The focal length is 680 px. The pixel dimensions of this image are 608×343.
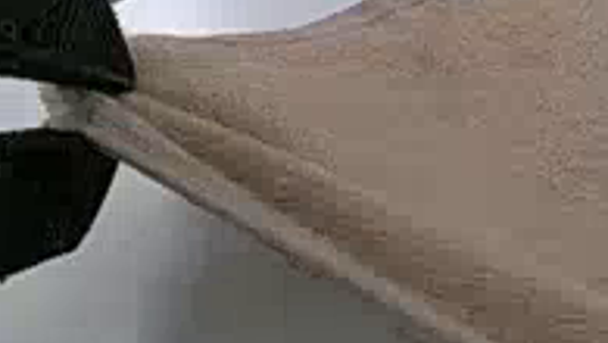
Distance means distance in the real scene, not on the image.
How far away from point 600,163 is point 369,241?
0.078 metres

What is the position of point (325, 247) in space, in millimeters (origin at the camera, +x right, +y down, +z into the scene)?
(6, 21, 189)

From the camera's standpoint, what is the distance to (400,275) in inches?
7.14

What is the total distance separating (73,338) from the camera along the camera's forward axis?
0.199 meters

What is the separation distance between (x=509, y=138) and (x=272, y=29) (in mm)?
129

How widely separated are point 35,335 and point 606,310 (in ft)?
0.504

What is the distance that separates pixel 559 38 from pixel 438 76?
5.2 centimetres

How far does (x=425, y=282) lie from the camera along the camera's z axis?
7.02 inches

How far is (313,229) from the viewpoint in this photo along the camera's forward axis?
0.193m

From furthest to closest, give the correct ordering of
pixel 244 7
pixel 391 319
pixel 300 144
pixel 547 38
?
pixel 244 7
pixel 547 38
pixel 300 144
pixel 391 319

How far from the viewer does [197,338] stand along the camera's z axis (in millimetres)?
190

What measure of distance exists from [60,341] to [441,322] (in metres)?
0.106

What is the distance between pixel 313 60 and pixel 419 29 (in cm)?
4.8

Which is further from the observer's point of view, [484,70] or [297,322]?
[484,70]

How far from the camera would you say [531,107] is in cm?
22.6

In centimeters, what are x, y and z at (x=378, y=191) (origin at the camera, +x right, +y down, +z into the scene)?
(2.2, 0.6, 20.0)

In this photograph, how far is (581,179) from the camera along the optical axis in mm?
199

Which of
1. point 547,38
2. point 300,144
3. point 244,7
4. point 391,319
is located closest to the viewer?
point 391,319

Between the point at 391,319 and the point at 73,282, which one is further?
the point at 73,282

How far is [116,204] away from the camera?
23.6cm

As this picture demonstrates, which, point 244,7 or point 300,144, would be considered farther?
point 244,7

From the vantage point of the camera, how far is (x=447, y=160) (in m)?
0.211

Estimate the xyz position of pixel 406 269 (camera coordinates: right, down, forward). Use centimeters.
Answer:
(2.8, 2.6, 18.1)
